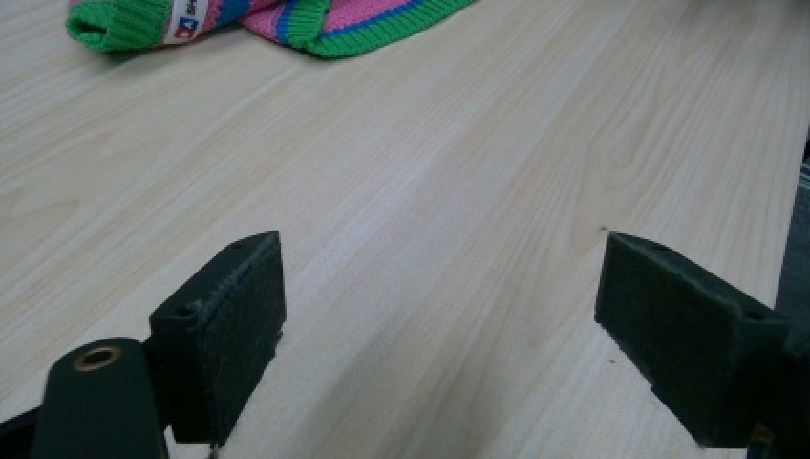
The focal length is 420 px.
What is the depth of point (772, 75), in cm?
22.4
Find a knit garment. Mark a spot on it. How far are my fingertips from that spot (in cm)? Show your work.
Where the fingertips would meet: pixel (440, 257), depth ≈ 11.4 cm
Knit garment: pixel (339, 27), depth ≈ 22.3 cm
Ahead = object depth - fingertip depth = 22.3 - 11.4 = 10.9 cm
Right of the fingertips ≈ -4.5 cm
Down from the fingertips ≈ -11.7 cm
Straight-line distance = √(ahead² + right² + down²) = √(10.9² + (-4.5)² + (-11.7)²) = 16.6 cm
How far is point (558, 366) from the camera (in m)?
0.137
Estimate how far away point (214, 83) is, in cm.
20.0
